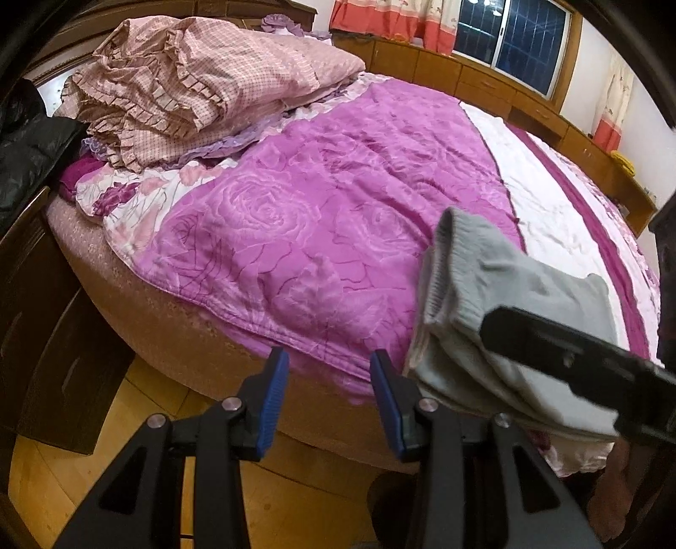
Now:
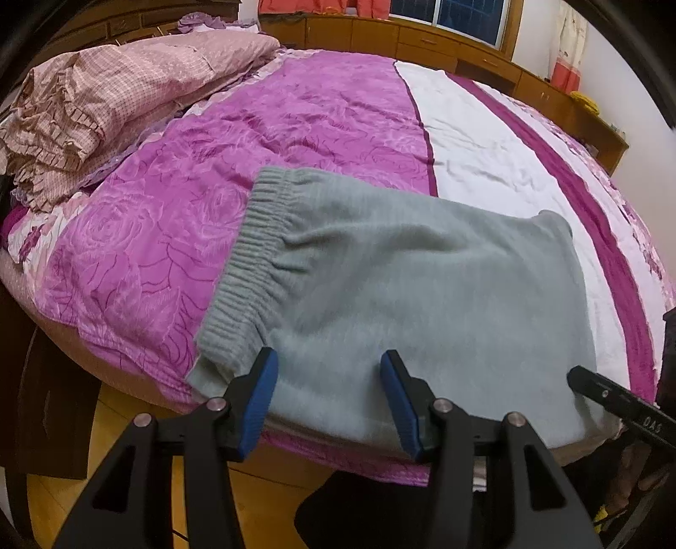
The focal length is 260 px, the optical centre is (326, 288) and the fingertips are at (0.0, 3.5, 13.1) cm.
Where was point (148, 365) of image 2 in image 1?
[334, 358]
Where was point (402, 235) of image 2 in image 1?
[531, 278]
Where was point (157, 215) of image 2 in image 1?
[315, 213]
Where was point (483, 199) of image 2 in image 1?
[552, 259]
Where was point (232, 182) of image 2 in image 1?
[386, 204]
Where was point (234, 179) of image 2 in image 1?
[387, 202]
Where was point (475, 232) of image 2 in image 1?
[556, 285]
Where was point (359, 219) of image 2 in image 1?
[514, 259]
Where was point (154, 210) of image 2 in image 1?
[311, 207]
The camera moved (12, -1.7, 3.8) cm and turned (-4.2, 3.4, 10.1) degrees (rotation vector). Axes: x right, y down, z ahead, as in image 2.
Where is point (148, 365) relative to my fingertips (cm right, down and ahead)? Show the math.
Same point in image 1: (334, 358)
Lens distortion: too large to triangulate
Depth ~ 13.7 cm
Right of the camera ~ -11.8 cm
Down from the camera ~ 5.2 cm
Offset = (right, down, depth) - fingertips = (-11.8, 5.2, 13.7) - (0.0, 3.5, 13.1) = (-11.8, 1.7, 0.6) cm
If I closed now, would that point be between the fingertips? no
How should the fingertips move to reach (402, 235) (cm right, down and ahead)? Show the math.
Same point in image 1: (531, 278)
Lens distortion: too large to triangulate
Depth ~ 14.7 cm
Right of the camera ~ 4.5 cm
Down from the camera ~ -3.1 cm
Offset = (right, down, depth) - fingertips = (4.5, -3.1, 14.7) - (0.0, 3.5, 13.1) = (4.5, -6.6, 1.6) cm
If I closed now, would that point be between the fingertips? no
